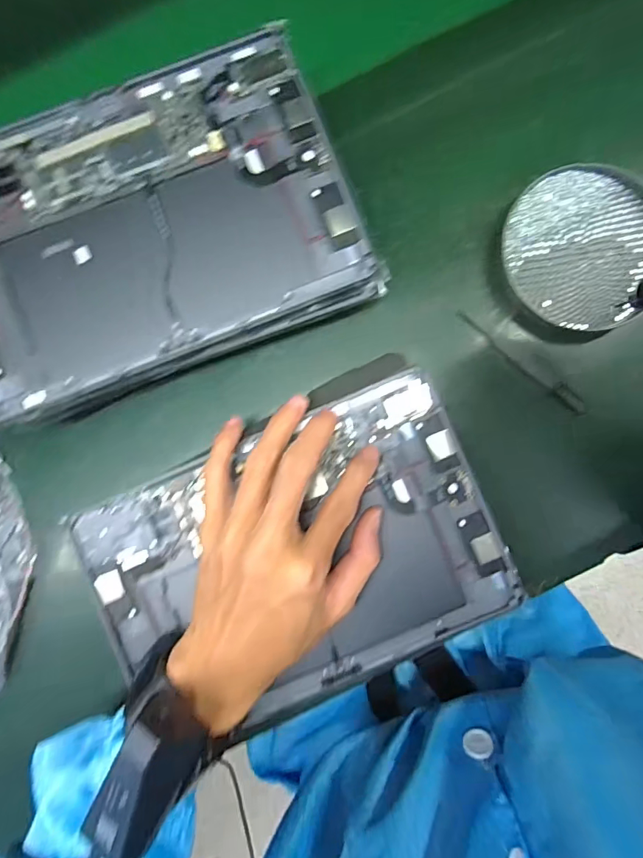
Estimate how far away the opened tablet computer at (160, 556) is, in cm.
29.7
